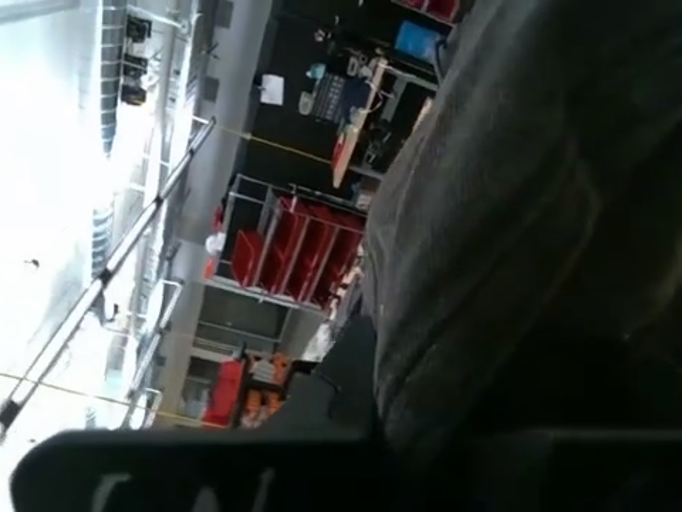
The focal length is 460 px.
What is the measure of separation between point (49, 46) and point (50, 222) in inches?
52.73

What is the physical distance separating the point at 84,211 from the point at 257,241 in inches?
68.10

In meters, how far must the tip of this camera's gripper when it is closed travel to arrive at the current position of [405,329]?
0.044

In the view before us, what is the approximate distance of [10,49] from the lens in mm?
2874

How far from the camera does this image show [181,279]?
4873 mm

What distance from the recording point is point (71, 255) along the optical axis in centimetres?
409.2

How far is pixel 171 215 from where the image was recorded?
4.954 m

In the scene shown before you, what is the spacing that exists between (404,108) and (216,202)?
2246mm

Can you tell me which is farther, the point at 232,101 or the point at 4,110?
the point at 232,101

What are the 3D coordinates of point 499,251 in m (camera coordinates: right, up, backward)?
(0.022, 0.001, -0.063)

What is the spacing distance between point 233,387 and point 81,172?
2491mm

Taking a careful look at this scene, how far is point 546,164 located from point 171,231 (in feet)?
17.417

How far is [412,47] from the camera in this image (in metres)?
4.089

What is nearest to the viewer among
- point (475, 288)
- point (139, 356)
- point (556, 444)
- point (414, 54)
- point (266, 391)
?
point (556, 444)

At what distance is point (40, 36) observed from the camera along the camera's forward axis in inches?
121.76

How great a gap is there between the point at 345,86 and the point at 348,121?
1.145 feet

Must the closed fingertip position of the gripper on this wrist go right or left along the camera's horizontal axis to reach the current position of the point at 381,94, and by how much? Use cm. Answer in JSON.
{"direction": "right", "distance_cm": 36.6}

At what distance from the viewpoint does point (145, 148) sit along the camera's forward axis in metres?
4.432

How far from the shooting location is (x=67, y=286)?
415.3 cm

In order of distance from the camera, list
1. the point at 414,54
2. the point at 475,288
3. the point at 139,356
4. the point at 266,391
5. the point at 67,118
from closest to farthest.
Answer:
the point at 475,288
the point at 266,391
the point at 67,118
the point at 414,54
the point at 139,356

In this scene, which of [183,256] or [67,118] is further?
[183,256]

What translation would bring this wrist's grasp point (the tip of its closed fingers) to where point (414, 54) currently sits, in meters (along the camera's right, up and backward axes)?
(0.646, 1.822, -4.020)

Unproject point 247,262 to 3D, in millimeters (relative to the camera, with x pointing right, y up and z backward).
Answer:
(-1045, -73, -5164)

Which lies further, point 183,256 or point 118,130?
point 183,256

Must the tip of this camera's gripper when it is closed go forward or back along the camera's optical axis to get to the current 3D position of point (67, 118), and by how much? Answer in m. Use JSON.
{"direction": "forward", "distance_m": 3.487}

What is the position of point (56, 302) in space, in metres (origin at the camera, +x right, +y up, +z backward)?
(-2.532, -0.411, -4.035)

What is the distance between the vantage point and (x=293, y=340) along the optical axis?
505.5cm
